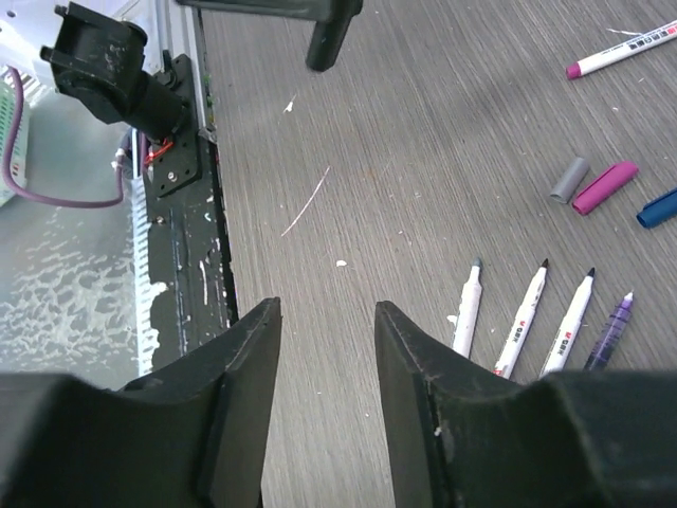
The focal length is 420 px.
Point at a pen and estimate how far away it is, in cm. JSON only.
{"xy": [569, 325], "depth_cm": 25.7}
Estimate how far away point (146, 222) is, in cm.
49.6
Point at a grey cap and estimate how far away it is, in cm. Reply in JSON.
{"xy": [565, 187], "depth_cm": 28.0}
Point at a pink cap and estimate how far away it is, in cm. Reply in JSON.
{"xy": [621, 171], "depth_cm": 26.4}
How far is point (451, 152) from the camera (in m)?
0.34
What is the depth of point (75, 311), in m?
0.52
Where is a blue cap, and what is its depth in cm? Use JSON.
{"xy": [661, 209], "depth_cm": 24.9}
